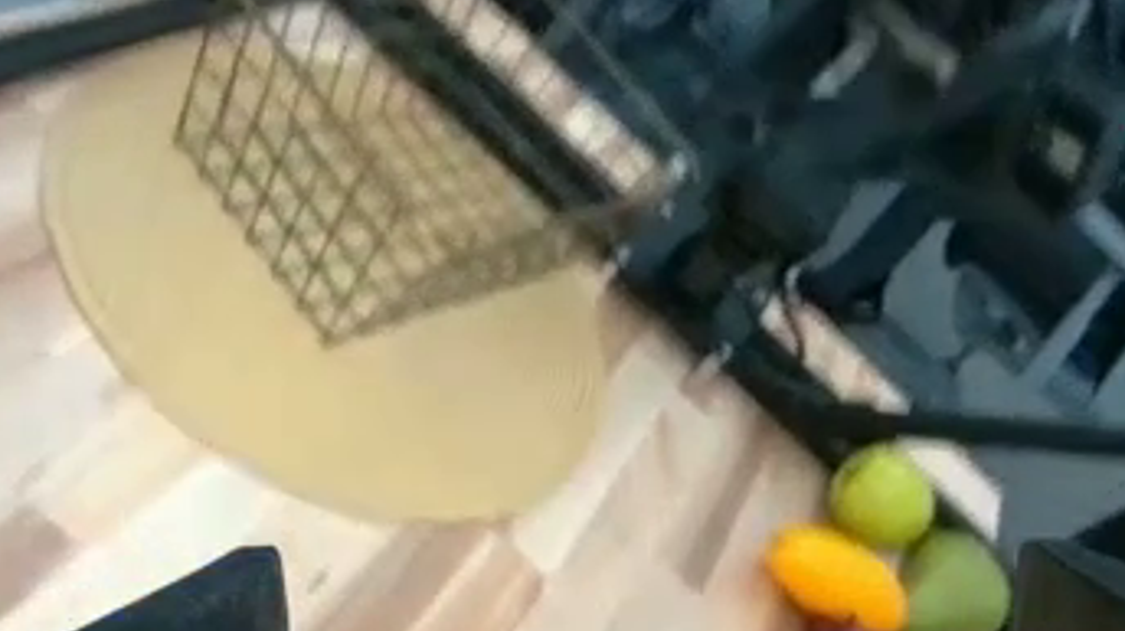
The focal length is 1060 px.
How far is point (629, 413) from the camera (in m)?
0.74
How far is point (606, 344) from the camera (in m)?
0.77
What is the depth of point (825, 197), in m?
0.75
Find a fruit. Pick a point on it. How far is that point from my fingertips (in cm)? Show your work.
Where the fingertips would meet: at (650, 595), depth ≈ 11.0 cm
Fruit: at (881, 495), depth ≈ 76.5 cm
Forward = object depth − fingertip depth = 76.5 − 11.0 = 65.5 cm
Right of the fingertips ≈ 22.7 cm
Down from the fingertips ≈ 4.3 cm
Straight-line distance = √(forward² + right² + down²) = √(65.5² + 22.7² + 4.3²) = 69.5 cm
